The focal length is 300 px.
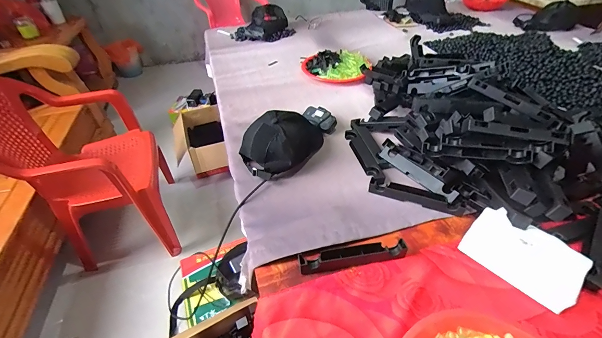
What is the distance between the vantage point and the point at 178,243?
1.242m

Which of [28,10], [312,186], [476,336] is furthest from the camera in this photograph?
[28,10]

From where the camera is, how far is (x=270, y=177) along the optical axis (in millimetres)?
698

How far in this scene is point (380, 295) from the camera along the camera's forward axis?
0.510 metres

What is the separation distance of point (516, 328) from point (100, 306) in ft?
4.346

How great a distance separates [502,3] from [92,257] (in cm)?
255.1

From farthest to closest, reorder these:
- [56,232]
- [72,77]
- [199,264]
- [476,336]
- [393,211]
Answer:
[72,77] → [56,232] → [199,264] → [393,211] → [476,336]

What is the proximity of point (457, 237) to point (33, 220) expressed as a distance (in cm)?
127.9

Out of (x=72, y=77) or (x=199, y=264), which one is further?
(x=72, y=77)

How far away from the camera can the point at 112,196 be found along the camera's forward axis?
1034mm

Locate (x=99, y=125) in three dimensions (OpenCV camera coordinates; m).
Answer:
(-1.096, -0.239, 1.638)

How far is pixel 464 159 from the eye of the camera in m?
0.635

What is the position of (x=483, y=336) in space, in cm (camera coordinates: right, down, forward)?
(24.8, 22.7, 40.9)

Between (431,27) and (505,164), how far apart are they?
4.102 feet

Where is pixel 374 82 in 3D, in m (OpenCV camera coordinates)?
(0.248, -0.293, 1.020)

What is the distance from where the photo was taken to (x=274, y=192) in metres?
0.701

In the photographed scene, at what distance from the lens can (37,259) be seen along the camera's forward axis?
3.348 ft

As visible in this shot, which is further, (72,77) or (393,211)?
(72,77)

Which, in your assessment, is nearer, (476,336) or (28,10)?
(476,336)

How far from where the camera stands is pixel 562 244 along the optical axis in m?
0.503

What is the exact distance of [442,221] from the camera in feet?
2.054

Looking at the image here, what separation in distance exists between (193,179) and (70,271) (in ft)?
2.062

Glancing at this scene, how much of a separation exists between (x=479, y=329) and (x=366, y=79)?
843mm
